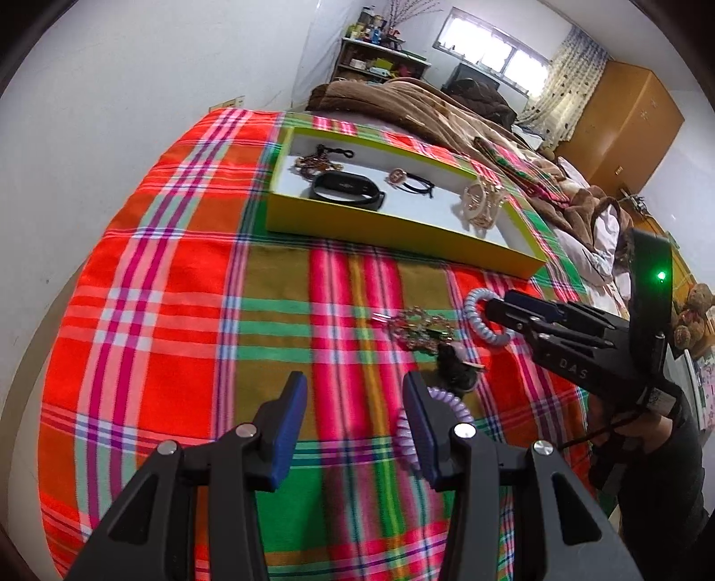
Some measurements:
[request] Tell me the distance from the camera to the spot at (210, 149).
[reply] The spot at (210, 149) sits 0.235m from the camera.
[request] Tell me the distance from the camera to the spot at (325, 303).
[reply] The spot at (325, 303) sits 0.172m from the camera.
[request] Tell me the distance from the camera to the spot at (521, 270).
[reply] The spot at (521, 270) sits 0.247m from the camera.
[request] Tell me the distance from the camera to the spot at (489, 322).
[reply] The spot at (489, 322) sits 0.205m from the camera.
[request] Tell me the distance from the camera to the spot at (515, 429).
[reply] The spot at (515, 429) sits 0.153m from the camera.
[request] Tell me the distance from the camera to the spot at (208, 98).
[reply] The spot at (208, 98) sits 0.717m from the camera.
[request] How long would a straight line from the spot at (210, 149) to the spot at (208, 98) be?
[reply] The 3D distance between the spot at (210, 149) and the spot at (208, 98) comes to 0.890m.
